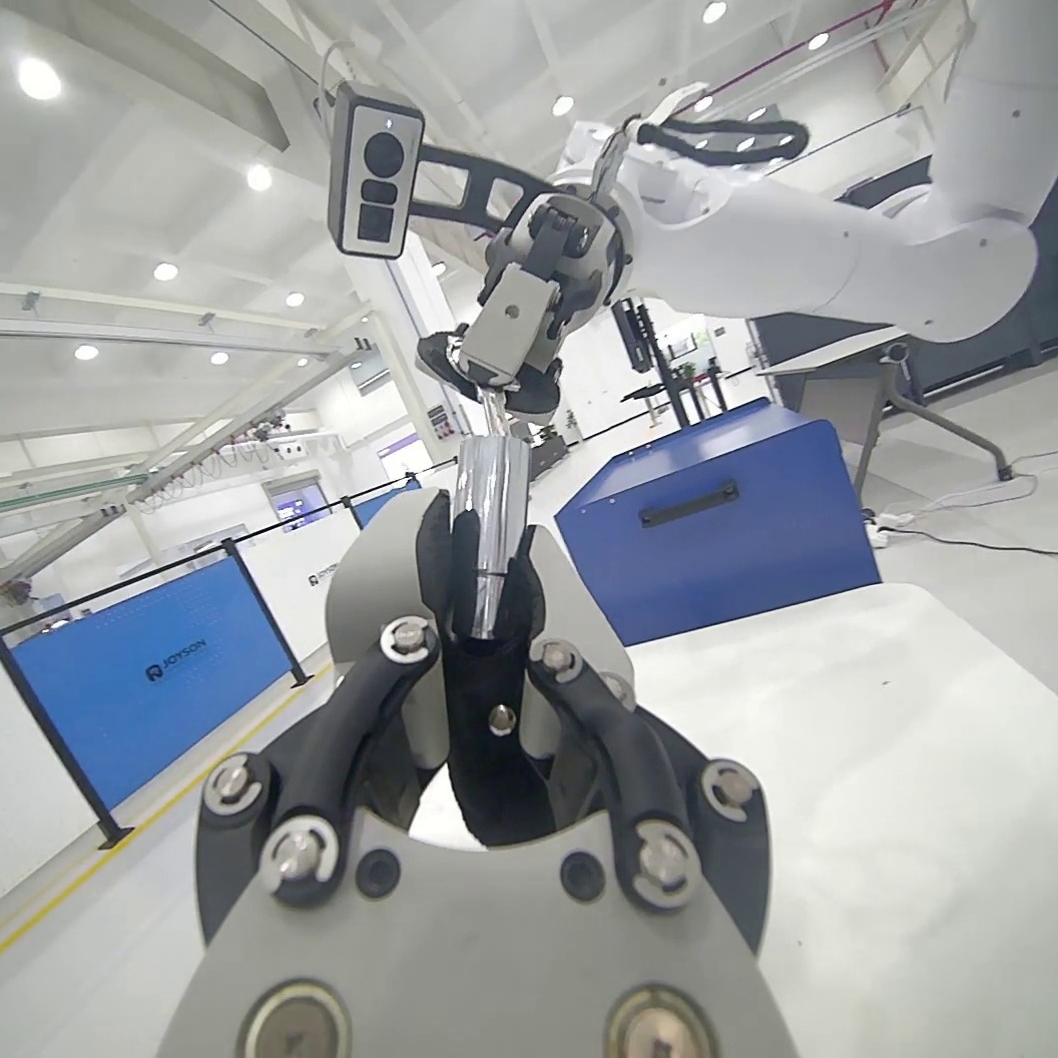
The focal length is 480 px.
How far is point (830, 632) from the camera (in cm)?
53.9
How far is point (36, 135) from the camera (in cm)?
261.3
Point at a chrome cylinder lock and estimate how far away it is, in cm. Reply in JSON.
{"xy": [494, 502], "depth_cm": 12.1}
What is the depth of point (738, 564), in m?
0.70
